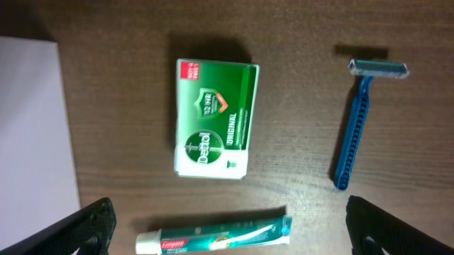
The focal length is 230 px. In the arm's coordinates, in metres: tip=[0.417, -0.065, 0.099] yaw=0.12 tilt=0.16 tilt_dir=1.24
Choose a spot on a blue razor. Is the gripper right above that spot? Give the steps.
Blue razor: at (369, 69)
Going straight down, the gripper lands at: (217, 144)
Error right in the picture ≈ 0.111 m
Error up in the picture ≈ 0.054 m
Picture right, in the arm's axes = (cos(yaw), sin(yaw)) = (cos(0.12), sin(0.12)) = (0.993, 0.120)
Picture up, in the arm's axes = (-sin(yaw), cos(yaw)) = (-0.120, 0.993)
Move = error right × picture right + error up × picture up = 0.111 × (0.993, 0.120) + 0.054 × (-0.120, 0.993) = (0.104, 0.067) m
New position = tip + move = (0.417, -0.065) + (0.104, 0.067) = (0.521, 0.002) m
Length of the move = √(0.104² + 0.067²) = 0.124 m
Lined up (within 0.02 m)? 0.124 ≥ 0.02, so no
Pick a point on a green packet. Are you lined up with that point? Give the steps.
Green packet: at (216, 84)
Going straight down, the gripper lands at: (217, 144)
Error right in the picture ≈ -0.001 m
Error up in the picture ≈ 0.043 m
Picture right, in the arm's axes = (cos(yaw), sin(yaw)) = (cos(0.12), sin(0.12)) = (0.993, 0.120)
Picture up, in the arm's axes = (-sin(yaw), cos(yaw)) = (-0.120, 0.993)
Move = error right × picture right + error up × picture up = -0.001 × (0.993, 0.120) + 0.043 × (-0.120, 0.993) = (-0.006, 0.043) m
New position = tip + move = (0.417, -0.065) + (-0.006, 0.043) = (0.411, -0.022) m
Length of the move = √((-0.006)² + 0.043²) = 0.043 m
Lined up (within 0.02 m)? 0.043 ≥ 0.02, so no
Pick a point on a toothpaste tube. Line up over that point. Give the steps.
Toothpaste tube: at (264, 232)
Going straight down, the gripper lands at: (217, 144)
Error right in the picture ≈ 0.045 m
Error up in the picture ≈ -0.096 m
Picture right, in the arm's axes = (cos(yaw), sin(yaw)) = (cos(0.12), sin(0.12)) = (0.993, 0.120)
Picture up, in the arm's axes = (-sin(yaw), cos(yaw)) = (-0.120, 0.993)
Move = error right × picture right + error up × picture up = 0.045 × (0.993, 0.120) + (-0.096) × (-0.120, 0.993) = (0.056, -0.090) m
New position = tip + move = (0.417, -0.065) + (0.056, -0.090) = (0.473, -0.155) m
Length of the move = √(0.056² + (-0.090)²) = 0.106 m
Lined up before the move (within 0.02 m)? 0.106 ≥ 0.02, so no
